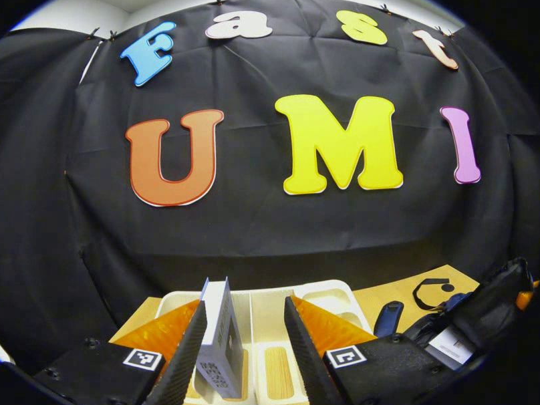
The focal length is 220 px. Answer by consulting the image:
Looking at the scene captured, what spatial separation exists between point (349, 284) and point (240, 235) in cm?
36.7

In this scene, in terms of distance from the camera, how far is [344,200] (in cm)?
53.7

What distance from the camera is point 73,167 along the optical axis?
1.512ft

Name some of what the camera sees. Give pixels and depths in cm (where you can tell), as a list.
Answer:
- upright book (221,339)
- cream bookshelf (263,299): 34.1 cm

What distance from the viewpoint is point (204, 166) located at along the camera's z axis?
0.523 m

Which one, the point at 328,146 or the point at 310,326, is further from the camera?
the point at 328,146

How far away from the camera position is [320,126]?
0.513m

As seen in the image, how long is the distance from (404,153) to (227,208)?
21.08 inches

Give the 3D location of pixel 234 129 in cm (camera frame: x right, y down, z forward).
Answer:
(-8.9, -21.7, 51.6)

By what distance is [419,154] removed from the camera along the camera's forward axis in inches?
19.91

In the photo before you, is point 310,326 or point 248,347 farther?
point 248,347

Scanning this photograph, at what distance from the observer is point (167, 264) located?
53.8cm

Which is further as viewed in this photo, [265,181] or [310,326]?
[265,181]

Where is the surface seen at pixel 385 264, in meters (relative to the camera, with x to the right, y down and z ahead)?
(0.357, 0.208, 0.554)

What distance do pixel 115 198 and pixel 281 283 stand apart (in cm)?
56.1

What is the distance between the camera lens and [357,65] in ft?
1.600

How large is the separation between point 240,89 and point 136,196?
450mm

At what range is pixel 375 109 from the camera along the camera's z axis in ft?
1.650
